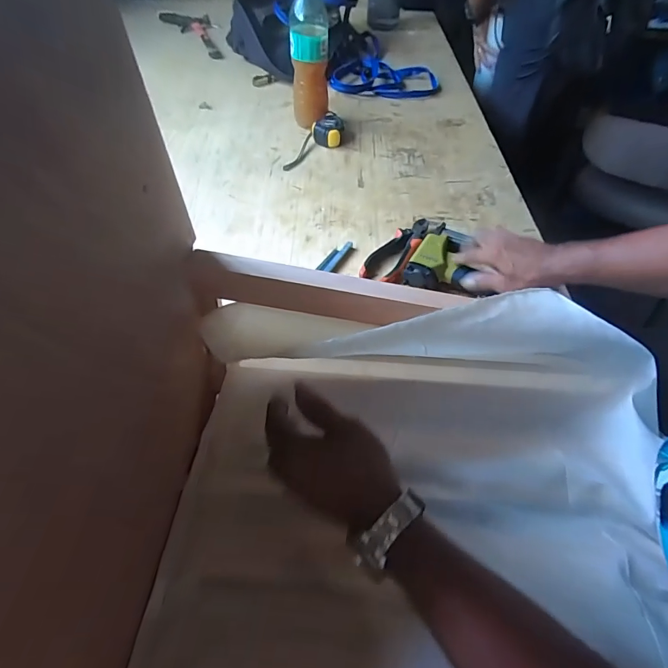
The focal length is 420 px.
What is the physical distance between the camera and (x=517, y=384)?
1.599 ft

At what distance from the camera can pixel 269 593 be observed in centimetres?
38.4

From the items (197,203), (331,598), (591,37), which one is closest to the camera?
(331,598)

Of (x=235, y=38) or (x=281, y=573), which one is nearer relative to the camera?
(x=281, y=573)

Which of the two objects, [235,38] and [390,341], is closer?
[390,341]

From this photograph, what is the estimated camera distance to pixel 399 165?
2.810 feet

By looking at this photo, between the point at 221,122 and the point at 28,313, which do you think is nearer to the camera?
the point at 28,313

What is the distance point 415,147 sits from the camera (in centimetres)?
89.4

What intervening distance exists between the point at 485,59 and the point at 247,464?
4.741 ft

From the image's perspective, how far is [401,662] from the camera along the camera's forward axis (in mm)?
358

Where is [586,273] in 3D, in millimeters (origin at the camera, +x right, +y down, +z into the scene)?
(298, -72, 466)

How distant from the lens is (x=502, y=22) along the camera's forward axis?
112.6 cm

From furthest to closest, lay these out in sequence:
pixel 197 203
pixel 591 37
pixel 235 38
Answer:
1. pixel 235 38
2. pixel 591 37
3. pixel 197 203

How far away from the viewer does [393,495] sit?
13.11 inches

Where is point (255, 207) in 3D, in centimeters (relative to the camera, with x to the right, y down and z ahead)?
(-14.3, -23.8, 77.2)

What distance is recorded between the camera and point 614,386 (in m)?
0.458

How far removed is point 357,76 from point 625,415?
3.564 ft

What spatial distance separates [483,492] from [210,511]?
273 mm

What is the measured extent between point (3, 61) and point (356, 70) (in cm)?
116.7

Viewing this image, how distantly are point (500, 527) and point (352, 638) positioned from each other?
16.7 centimetres

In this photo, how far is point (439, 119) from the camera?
3.227 feet

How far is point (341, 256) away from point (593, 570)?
503 mm

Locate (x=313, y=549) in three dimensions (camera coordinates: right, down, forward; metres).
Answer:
(-0.016, 0.193, 0.402)
